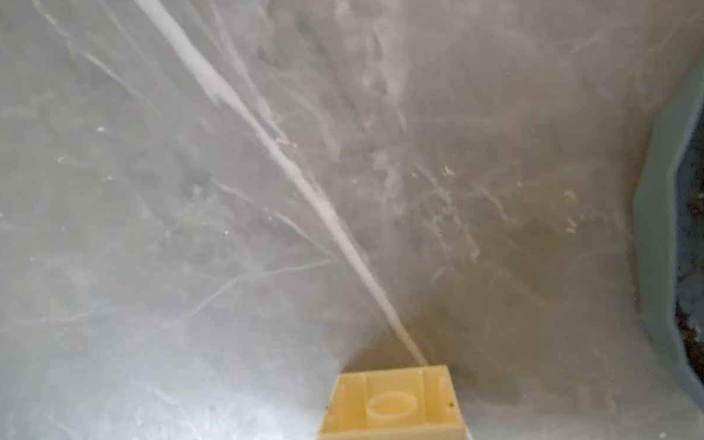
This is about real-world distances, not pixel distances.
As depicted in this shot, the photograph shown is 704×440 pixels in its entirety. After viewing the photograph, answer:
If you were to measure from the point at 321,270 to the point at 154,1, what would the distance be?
0.08 metres

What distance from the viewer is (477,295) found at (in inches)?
4.40

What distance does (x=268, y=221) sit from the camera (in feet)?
0.39

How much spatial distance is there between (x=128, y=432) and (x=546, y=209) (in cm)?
13.9

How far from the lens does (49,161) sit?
4.84 inches

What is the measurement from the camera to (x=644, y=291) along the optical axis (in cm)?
10.2

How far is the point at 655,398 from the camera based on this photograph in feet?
0.35

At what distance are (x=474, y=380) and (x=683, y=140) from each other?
0.08 meters

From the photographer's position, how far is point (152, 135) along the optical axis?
0.12 meters

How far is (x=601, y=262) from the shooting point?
0.355ft

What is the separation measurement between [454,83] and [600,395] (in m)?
0.10

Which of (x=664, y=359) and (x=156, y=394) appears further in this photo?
(x=156, y=394)

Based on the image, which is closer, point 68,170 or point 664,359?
point 664,359

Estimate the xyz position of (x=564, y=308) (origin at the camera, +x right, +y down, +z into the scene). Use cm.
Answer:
(6.3, 2.5, 10.9)

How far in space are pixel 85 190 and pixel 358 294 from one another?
8.0 centimetres

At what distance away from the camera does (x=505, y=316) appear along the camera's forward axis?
111 millimetres

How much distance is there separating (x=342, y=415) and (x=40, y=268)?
0.10 meters

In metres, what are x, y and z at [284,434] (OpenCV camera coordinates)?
(-0.020, 0.061, 0.118)

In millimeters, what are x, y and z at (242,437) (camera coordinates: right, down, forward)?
(-33, 62, 120)

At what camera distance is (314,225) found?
116 millimetres
